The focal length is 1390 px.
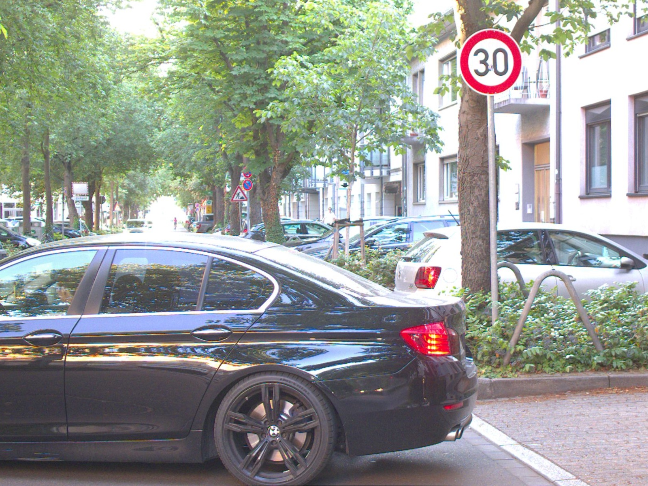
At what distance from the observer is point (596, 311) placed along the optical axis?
14.0m

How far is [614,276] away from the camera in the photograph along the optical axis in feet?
50.4

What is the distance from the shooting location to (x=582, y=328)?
12436 mm

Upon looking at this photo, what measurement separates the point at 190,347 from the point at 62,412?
0.81 m

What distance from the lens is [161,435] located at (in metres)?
7.76

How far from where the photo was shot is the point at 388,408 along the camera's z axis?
767 cm

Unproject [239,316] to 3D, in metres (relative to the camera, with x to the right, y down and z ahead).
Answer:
(-0.57, 0.49, 9.37)

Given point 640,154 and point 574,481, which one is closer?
point 574,481

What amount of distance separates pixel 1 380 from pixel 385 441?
7.21 feet

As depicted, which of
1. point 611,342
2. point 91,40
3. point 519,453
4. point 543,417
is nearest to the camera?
point 519,453

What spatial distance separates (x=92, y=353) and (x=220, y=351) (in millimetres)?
757

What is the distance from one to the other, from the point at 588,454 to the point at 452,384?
6.19 ft

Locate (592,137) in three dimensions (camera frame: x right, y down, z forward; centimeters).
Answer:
(581, -226, 2996)

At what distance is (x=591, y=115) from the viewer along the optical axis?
1179 inches

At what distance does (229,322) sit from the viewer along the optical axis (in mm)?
7813

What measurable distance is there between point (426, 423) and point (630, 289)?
700cm

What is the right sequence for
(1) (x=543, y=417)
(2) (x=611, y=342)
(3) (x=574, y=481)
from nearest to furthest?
(3) (x=574, y=481)
(1) (x=543, y=417)
(2) (x=611, y=342)

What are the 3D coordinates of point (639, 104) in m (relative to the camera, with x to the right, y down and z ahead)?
(6.12, -2.66, 26.85)

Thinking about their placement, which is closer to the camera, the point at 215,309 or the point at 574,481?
the point at 574,481

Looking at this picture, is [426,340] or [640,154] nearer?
[426,340]

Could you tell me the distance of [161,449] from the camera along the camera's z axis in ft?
25.5

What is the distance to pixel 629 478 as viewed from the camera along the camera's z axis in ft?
27.0

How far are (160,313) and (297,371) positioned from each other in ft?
3.22
